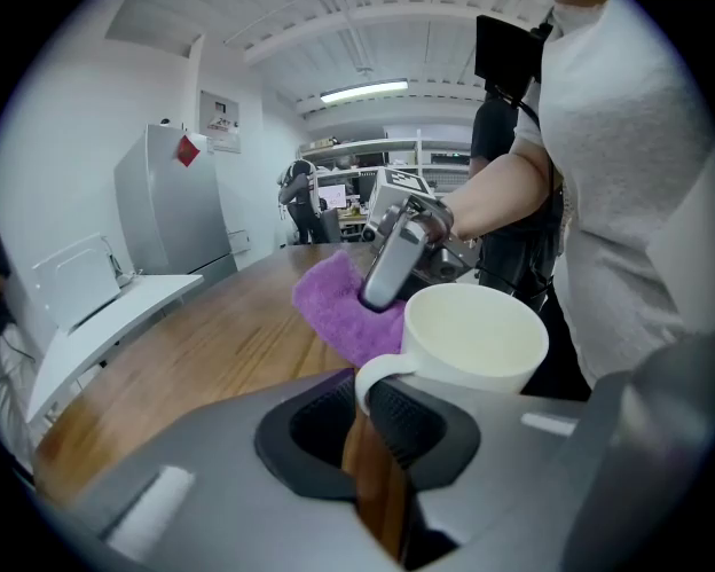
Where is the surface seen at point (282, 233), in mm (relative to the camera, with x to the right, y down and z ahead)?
(-1123, -787, 2414)

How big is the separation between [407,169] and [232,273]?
2781 mm

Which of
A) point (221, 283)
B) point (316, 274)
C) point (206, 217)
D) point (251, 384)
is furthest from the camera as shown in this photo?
point (206, 217)

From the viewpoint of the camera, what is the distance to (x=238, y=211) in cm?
153.2

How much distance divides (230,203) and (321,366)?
6.451 ft

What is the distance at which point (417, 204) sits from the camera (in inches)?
6.93

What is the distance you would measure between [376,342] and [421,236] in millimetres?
106

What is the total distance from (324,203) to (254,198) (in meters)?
0.84

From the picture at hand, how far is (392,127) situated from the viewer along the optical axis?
9.568ft

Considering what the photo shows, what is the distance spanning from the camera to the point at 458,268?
0.597ft

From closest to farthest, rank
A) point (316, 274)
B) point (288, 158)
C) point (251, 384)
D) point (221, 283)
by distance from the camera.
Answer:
point (316, 274), point (251, 384), point (221, 283), point (288, 158)

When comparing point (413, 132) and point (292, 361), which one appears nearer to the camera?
point (292, 361)

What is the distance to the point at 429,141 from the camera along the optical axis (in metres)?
2.13

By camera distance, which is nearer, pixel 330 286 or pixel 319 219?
pixel 330 286

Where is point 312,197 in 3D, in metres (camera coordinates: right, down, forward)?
(-0.372, -0.723, 1.304)

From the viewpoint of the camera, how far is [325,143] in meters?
2.40

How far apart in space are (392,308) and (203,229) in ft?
4.27

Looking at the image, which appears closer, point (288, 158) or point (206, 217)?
point (206, 217)

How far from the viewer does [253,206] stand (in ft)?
5.72

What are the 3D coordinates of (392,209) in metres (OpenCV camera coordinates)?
(0.040, -0.088, 0.186)

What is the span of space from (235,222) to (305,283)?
1954 millimetres

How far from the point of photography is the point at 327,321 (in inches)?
4.92

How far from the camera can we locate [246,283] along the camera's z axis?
1.317 feet
